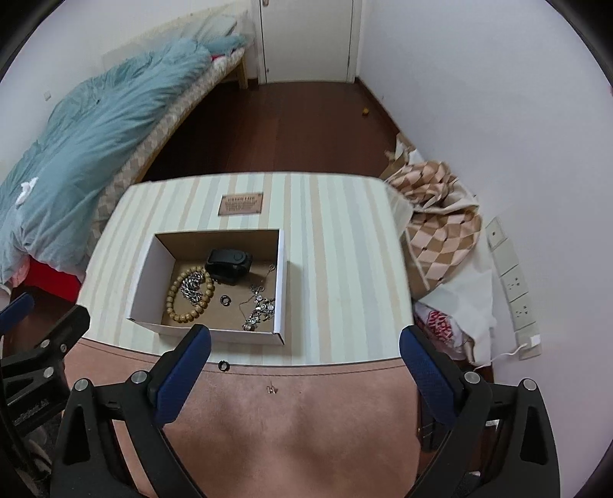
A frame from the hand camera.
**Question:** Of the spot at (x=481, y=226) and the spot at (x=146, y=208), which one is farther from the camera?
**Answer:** The spot at (x=481, y=226)

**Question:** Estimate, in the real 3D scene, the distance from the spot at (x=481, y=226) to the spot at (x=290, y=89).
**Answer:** About 191.9 cm

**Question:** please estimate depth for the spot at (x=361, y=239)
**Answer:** About 34.5 cm

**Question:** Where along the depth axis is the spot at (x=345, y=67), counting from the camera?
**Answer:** About 167.3 cm

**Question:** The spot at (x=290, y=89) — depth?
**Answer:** About 168.6 cm

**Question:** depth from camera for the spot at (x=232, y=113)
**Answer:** About 145.0 cm

